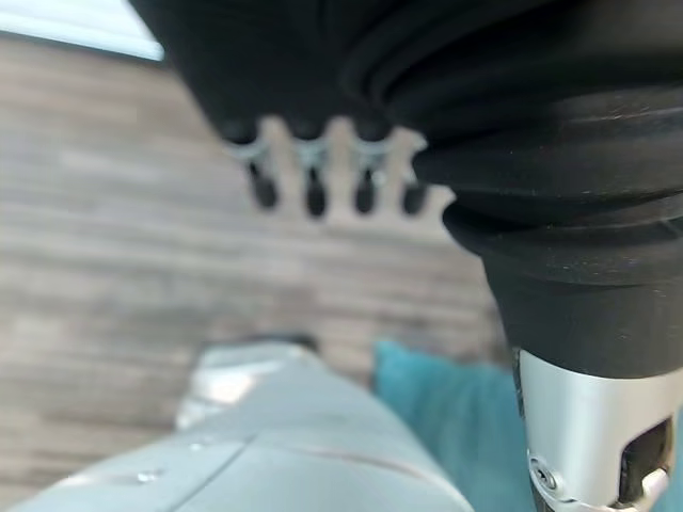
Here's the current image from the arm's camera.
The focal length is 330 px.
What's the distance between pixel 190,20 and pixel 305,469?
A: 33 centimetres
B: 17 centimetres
B
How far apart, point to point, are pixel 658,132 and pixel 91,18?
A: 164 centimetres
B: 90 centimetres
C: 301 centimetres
B
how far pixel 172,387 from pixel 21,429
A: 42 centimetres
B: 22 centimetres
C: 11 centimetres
B
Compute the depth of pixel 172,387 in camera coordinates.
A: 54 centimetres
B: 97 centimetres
A
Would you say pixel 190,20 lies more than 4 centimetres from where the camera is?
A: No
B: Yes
B
